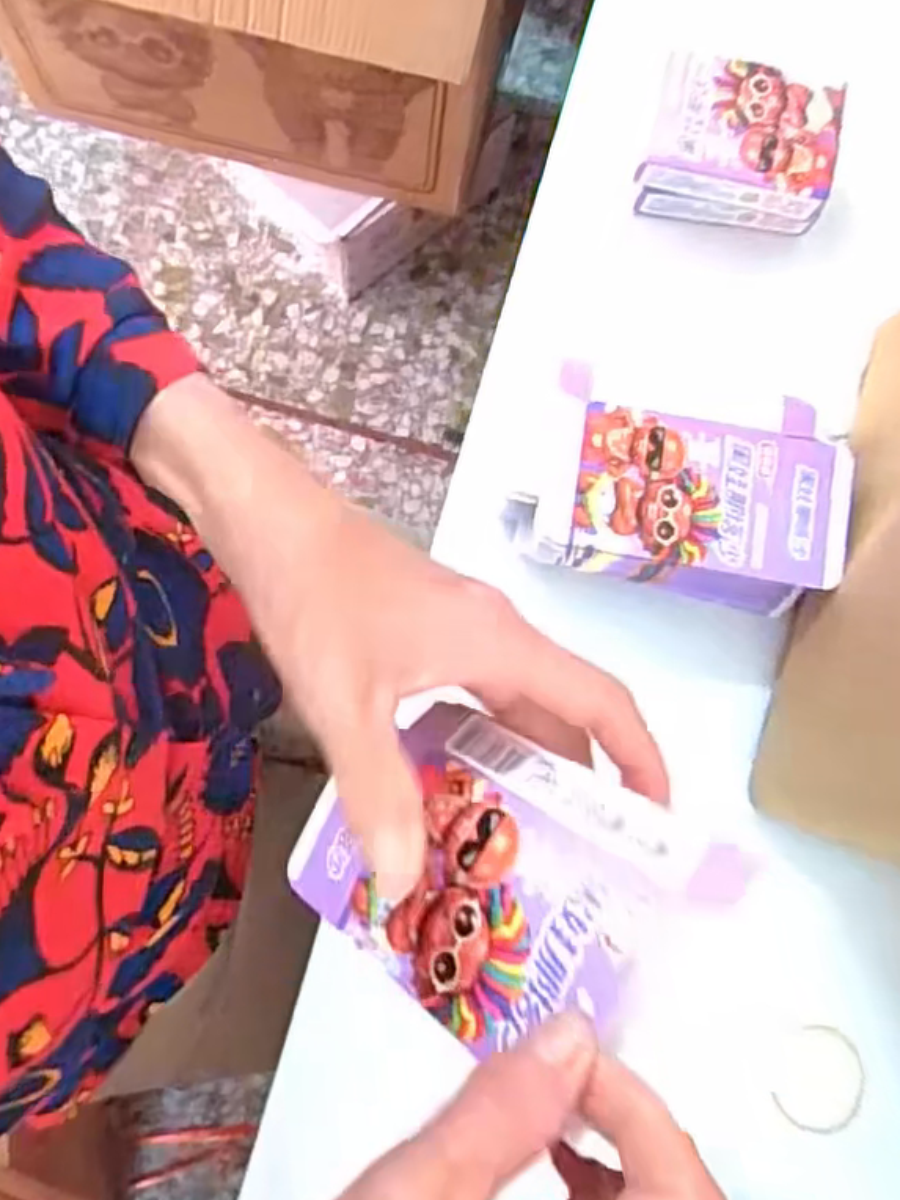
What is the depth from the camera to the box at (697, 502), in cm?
40.7
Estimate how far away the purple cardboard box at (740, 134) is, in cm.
44.4
